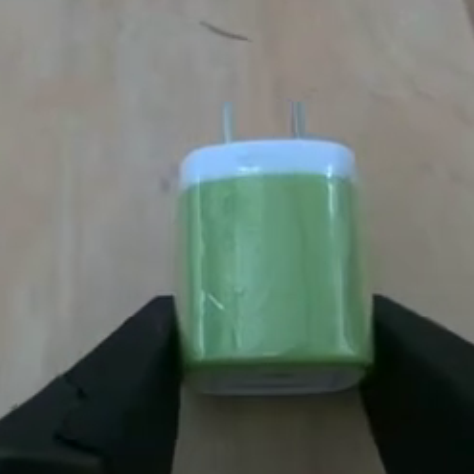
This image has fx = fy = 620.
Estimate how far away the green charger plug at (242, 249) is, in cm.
9.2
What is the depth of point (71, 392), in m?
0.070
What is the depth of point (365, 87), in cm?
13.4
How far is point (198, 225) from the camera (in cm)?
9.3
